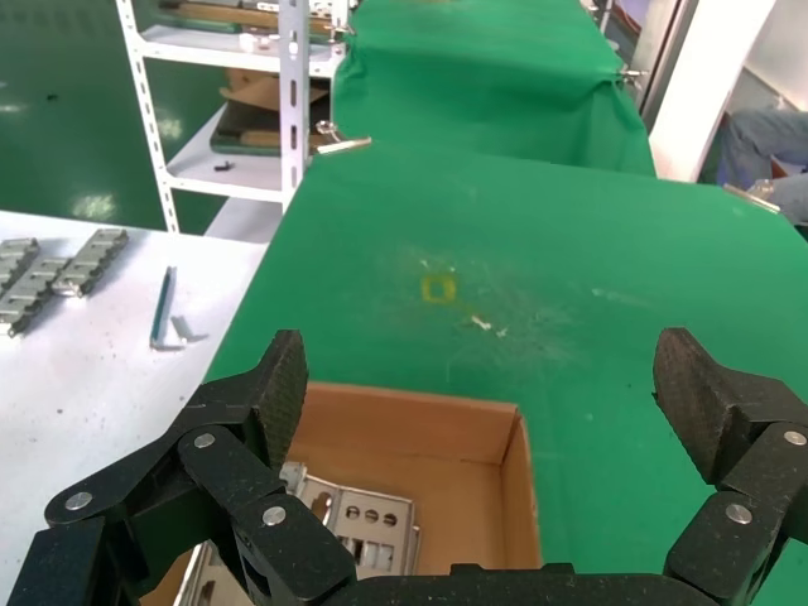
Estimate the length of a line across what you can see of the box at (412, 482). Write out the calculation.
Physical size: about 14.4 cm
Edge pixels: (308, 470), (535, 497)
Size in pixels = sqrt((535 - 308)^2 + (497 - 470)^2) = 229 px
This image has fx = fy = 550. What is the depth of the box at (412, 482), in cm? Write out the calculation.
Depth = focal length * physical size / size in pixels = 550 * 14.4 / 229 = 34.6 cm
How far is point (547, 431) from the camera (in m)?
0.402
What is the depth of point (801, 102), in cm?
266.7
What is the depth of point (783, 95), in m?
2.795
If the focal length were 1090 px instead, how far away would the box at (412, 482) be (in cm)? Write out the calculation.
Depth = focal length * physical size / size in pixels = 1090 * 14.4 / 229 = 68.5 cm
